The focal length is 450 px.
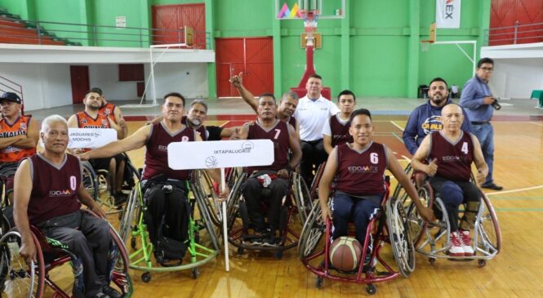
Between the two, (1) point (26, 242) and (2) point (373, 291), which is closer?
(1) point (26, 242)

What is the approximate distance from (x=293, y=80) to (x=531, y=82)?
948 cm

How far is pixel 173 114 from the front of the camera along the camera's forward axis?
135 inches

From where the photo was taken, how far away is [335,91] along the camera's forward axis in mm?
18922

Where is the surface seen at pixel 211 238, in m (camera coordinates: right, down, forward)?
(-0.48, 0.71, 3.60)

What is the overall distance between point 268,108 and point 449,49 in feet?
53.2

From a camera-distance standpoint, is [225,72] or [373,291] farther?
[225,72]

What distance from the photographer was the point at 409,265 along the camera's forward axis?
3.21 meters

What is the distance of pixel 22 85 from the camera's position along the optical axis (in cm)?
1516

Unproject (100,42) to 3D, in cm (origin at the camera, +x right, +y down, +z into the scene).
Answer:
(-697, -435, 1844)

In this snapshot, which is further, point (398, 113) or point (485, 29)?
point (485, 29)

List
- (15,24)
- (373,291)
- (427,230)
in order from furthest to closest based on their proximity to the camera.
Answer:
(15,24), (427,230), (373,291)

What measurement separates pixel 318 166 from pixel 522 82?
54.8ft

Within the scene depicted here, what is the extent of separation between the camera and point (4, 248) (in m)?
2.71

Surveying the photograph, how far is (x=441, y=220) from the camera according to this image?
3.65m

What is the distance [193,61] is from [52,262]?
51.7ft

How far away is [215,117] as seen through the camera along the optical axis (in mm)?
12555

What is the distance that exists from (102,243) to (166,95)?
4.13 feet

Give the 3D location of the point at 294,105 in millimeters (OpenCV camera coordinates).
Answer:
(220, -417, 4363)

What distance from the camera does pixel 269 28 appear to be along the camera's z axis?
18.5m

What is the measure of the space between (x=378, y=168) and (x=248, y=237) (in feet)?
3.87

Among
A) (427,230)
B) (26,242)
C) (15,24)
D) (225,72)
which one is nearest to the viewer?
(26,242)

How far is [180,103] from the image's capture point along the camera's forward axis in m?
3.47
